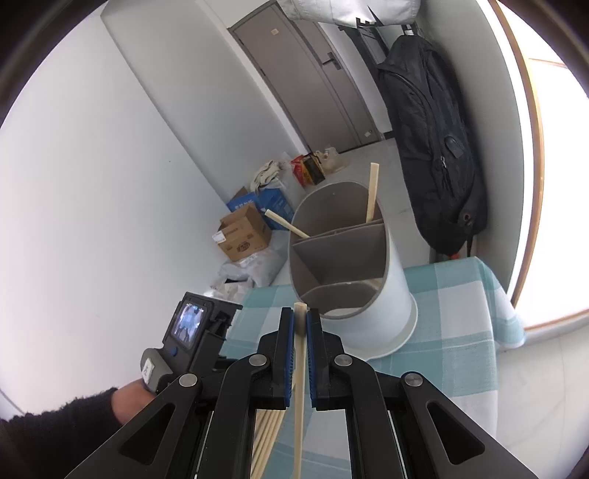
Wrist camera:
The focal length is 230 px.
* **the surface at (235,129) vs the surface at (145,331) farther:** the surface at (235,129)
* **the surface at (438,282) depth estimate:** 10in
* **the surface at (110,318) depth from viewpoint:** 28in
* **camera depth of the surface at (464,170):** 12in
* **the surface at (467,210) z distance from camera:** 13in
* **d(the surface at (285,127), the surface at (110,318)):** 90in
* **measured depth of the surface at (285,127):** 85in
